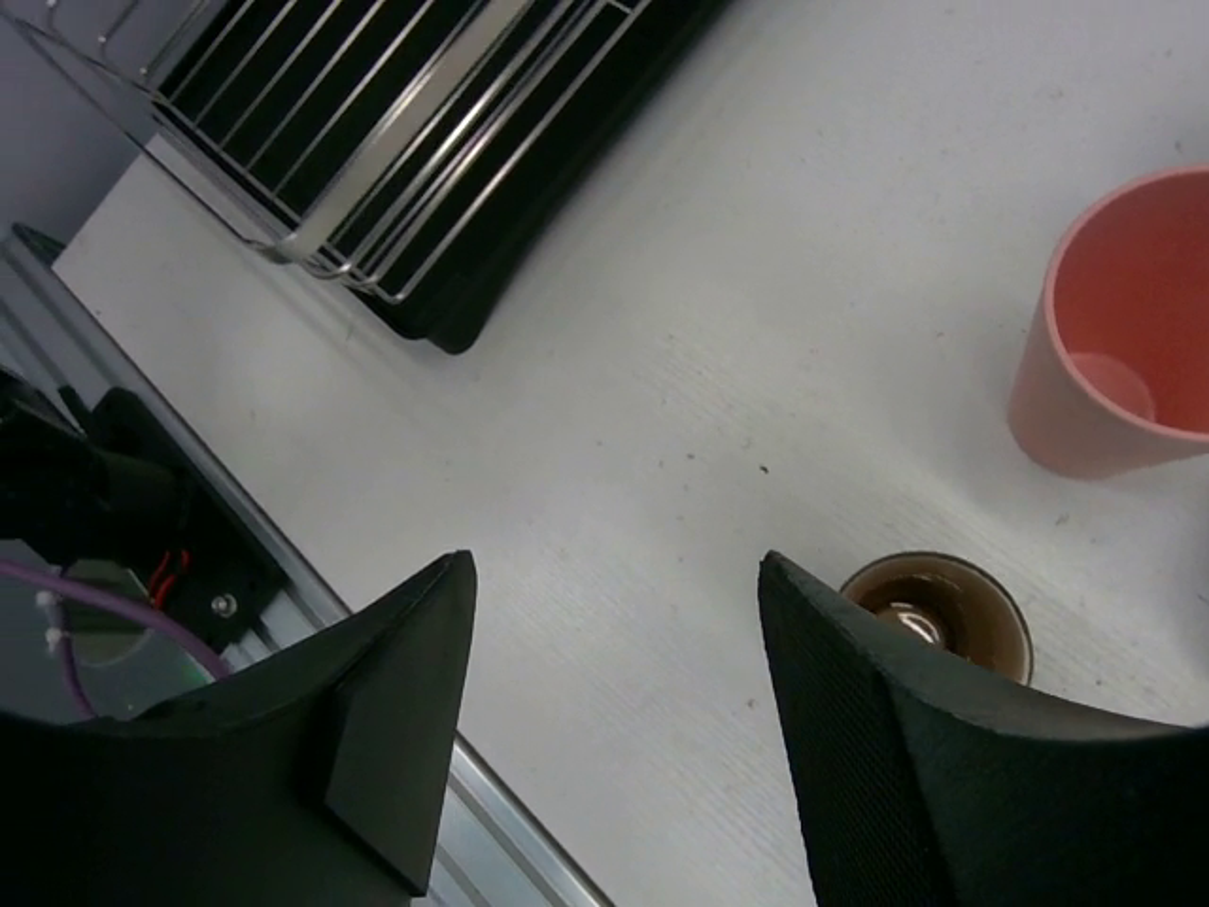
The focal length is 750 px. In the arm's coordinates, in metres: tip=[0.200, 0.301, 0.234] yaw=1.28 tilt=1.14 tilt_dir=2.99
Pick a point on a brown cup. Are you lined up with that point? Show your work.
Brown cup: pixel (934, 596)
Spot straight below the gripper: (757, 610)
Error right in the image ~ 0.077 m
Error up in the image ~ 0.002 m
Image right, in the arm's axes = (cos(yaw), sin(yaw)) = (cos(1.28), sin(1.28)) = (0.287, 0.958)
Image up, in the arm's axes = (-sin(yaw), cos(yaw)) = (-0.958, 0.287)
Move = error right * image right + error up * image up = 0.077 * (0.287, 0.958) + 0.002 * (-0.958, 0.287) = (0.020, 0.074) m
Goal = tip + move = (0.200, 0.301) + (0.020, 0.074) = (0.220, 0.375) m
Distance to move = sqrt(0.020**2 + 0.074**2) = 0.077 m
Lined up (within 0.02 m)? 0.077 >= 0.02, so no
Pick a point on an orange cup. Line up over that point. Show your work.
Orange cup: pixel (1130, 344)
Spot straight below the gripper: (757, 610)
Error right in the image ~ 0.164 m
Error up in the image ~ 0.103 m
Image right, in the arm's axes = (cos(yaw), sin(yaw)) = (cos(1.28), sin(1.28)) = (0.287, 0.958)
Image up, in the arm's axes = (-sin(yaw), cos(yaw)) = (-0.958, 0.287)
Move = error right * image right + error up * image up = 0.164 * (0.287, 0.958) + 0.103 * (-0.958, 0.287) = (-0.052, 0.187) m
Goal = tip + move = (0.200, 0.301) + (-0.052, 0.187) = (0.148, 0.488) m
Distance to move = sqrt((-0.052)**2 + 0.187**2) = 0.194 m
Already lined up (within 0.02 m)? 0.194 >= 0.02, so no
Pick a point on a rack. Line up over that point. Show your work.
Rack: pixel (325, 93)
Spot straight below the gripper: (757, 610)
Error right in the image ~ -0.227 m
Error up in the image ~ 0.297 m
Image right, in the arm's axes = (cos(yaw), sin(yaw)) = (cos(1.28), sin(1.28)) = (0.287, 0.958)
Image up, in the arm's axes = (-sin(yaw), cos(yaw)) = (-0.958, 0.287)
Move = error right * image right + error up * image up = -0.227 * (0.287, 0.958) + 0.297 * (-0.958, 0.287) = (-0.350, -0.132) m
Goal = tip + move = (0.200, 0.301) + (-0.350, -0.132) = (-0.150, 0.169) m
Distance to move = sqrt((-0.350)**2 + (-0.132)**2) = 0.374 m
Already lined up (within 0.02 m)? 0.374 >= 0.02, so no
